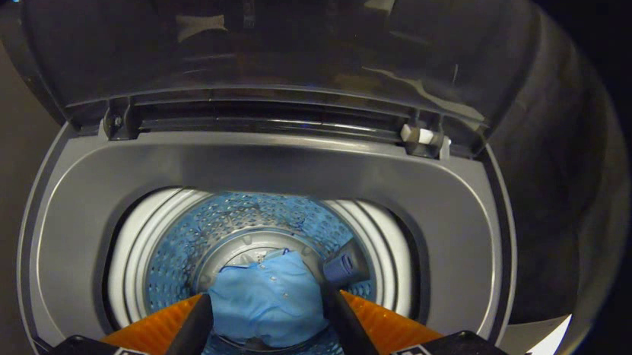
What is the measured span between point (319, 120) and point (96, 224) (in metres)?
0.209

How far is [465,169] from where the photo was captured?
0.551ft

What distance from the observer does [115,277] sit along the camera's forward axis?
141 mm

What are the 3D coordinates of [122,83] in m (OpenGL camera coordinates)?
(-0.134, 0.085, -0.128)

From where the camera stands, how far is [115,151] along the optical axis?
145 millimetres

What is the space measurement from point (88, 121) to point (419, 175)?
0.279m

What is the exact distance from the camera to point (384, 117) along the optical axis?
17.7 cm

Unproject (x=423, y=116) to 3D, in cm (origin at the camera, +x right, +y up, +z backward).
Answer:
(8.2, 5.3, -17.1)

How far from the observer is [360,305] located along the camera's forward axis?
126 millimetres

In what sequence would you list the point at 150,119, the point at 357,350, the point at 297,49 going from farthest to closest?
the point at 150,119 → the point at 297,49 → the point at 357,350

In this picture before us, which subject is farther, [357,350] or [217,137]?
[217,137]

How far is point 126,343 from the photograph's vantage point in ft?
0.192

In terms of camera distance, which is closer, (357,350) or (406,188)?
(357,350)

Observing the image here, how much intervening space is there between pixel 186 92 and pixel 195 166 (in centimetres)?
6.4

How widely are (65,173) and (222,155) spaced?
13.3 cm

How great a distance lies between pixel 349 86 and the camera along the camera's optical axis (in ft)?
0.506

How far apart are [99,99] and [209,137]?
109mm

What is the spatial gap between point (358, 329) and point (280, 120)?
0.522 ft

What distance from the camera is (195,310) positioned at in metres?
0.107

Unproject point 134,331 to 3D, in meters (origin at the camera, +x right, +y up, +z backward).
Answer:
(-0.081, -0.082, -0.070)

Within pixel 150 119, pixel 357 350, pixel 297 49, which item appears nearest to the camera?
pixel 357 350

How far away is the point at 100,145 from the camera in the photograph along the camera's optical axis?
139 millimetres
